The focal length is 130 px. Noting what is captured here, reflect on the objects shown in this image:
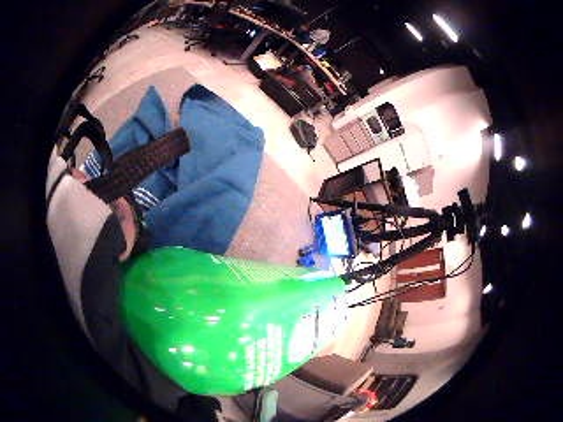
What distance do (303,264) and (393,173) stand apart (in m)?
1.204

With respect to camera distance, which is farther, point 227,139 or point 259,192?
point 259,192

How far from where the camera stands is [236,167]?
17.3 centimetres

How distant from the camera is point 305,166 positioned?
1348 mm

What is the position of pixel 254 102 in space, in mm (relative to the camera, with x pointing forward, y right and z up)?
(1092, -311, 994)

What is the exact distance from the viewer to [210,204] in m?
0.155

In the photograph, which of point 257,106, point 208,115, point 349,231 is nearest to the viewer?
point 208,115

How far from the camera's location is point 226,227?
0.171 meters

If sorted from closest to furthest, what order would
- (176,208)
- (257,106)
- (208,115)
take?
(176,208) → (208,115) → (257,106)

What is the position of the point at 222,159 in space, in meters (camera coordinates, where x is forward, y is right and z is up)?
(0.193, -0.100, 0.070)

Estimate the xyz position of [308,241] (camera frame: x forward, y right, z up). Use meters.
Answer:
(0.356, 0.063, -0.107)

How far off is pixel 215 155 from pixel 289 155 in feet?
3.687

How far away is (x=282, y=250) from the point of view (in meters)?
0.293

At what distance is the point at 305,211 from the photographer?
1.232 feet

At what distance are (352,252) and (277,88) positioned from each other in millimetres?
1639

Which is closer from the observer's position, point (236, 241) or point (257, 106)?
point (236, 241)

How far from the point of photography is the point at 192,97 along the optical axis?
0.644 feet

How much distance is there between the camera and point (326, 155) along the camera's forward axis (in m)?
1.716

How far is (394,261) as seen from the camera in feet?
0.843

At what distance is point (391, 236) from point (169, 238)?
1.662 feet

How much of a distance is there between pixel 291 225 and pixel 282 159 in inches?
37.30

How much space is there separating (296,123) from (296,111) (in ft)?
0.601
